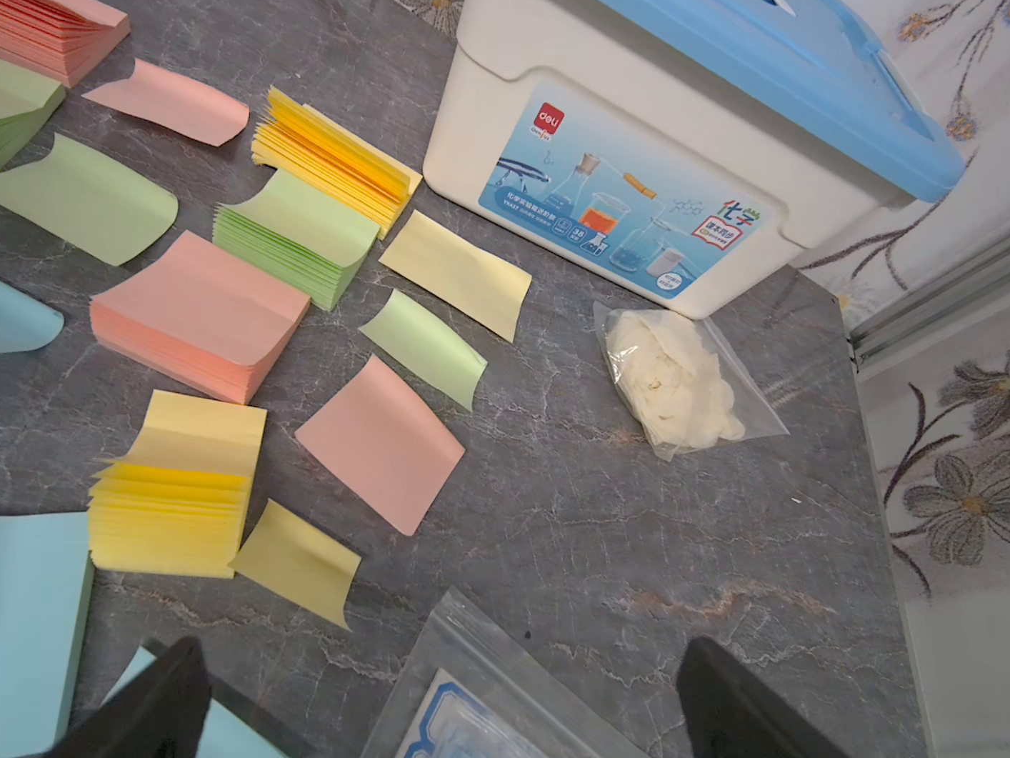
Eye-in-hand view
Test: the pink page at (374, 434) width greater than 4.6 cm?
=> yes
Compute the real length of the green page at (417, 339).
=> about 7.8 cm
